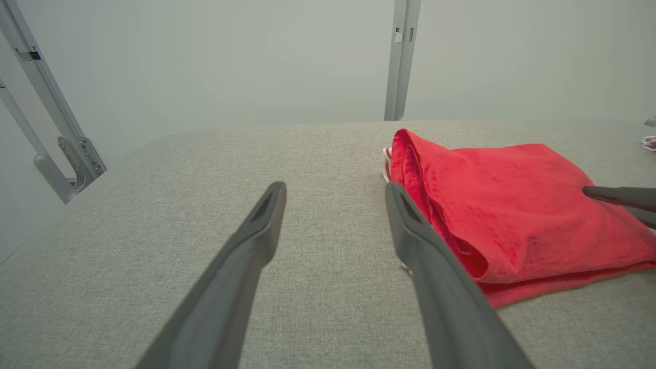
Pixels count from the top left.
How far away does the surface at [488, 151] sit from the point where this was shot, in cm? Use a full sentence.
In camera coordinates, the surface at [488, 151] has a depth of 26.5 centimeters.
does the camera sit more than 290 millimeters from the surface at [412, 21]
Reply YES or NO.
YES
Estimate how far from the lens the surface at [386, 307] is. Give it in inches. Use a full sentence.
Seen from the camera, the surface at [386, 307] lies at a depth of 7.5 inches.
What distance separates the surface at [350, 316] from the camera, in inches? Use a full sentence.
Seen from the camera, the surface at [350, 316] lies at a depth of 7.3 inches.
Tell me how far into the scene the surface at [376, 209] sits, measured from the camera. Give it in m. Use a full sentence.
The surface at [376, 209] has a depth from the camera of 0.267 meters.
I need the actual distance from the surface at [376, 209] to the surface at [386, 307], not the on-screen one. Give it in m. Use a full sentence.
The distance of the surface at [376, 209] from the surface at [386, 307] is about 0.101 meters.
